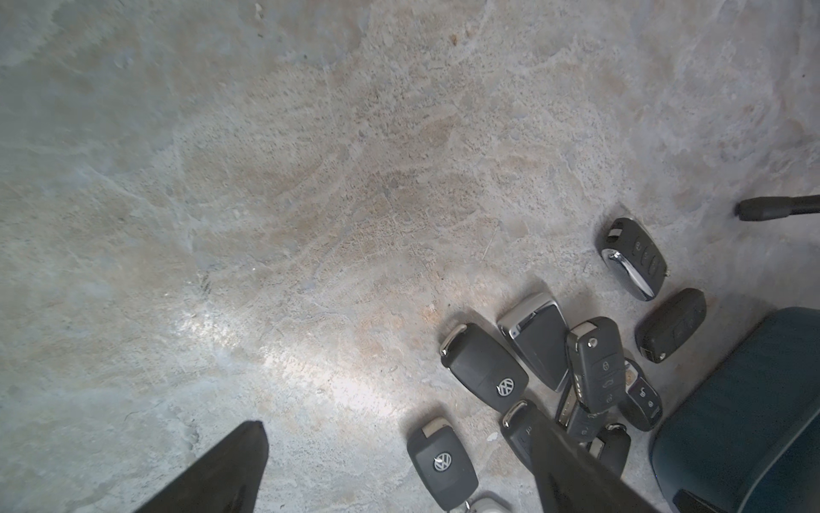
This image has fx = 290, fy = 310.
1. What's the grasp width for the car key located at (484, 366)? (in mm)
Something like 32 millimetres.
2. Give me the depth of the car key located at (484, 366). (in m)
Estimated at 0.176 metres.
